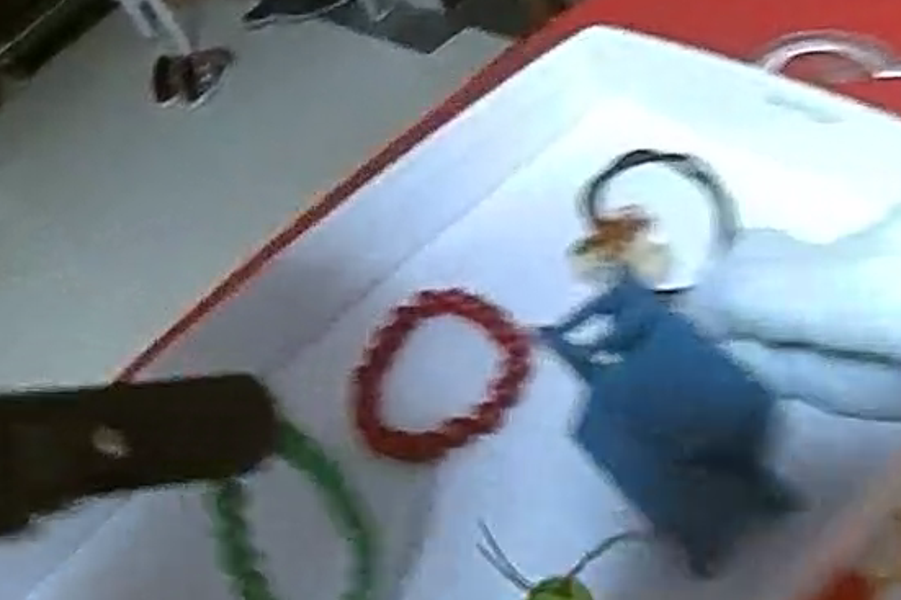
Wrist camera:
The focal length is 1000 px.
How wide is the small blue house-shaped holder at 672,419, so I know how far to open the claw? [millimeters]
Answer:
About 72 millimetres
